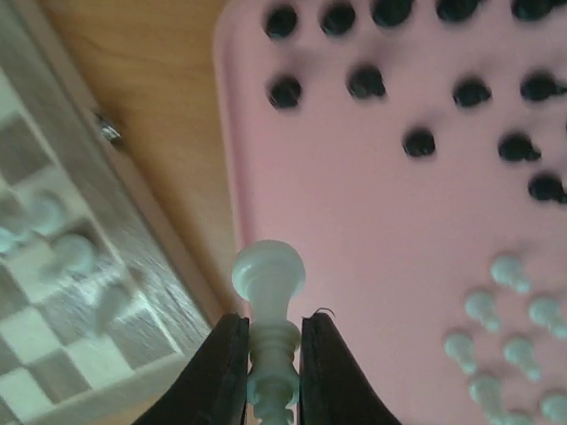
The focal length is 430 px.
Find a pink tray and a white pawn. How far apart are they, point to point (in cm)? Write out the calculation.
Pink tray: pixel (396, 233), depth ~ 23.4 cm
White pawn: pixel (544, 309), depth ~ 23.2 cm
Offset across the image ~ 9.2 cm
Depth offset = 23.4 - 23.2 = 0.2 cm
Straight-line distance = sqrt(offset across the image**2 + depth offset**2) = sqrt(9.2**2 + 0.2**2) = 9.2 cm
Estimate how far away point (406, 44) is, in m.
0.207
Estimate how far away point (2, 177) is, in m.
0.220
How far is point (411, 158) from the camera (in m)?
0.222
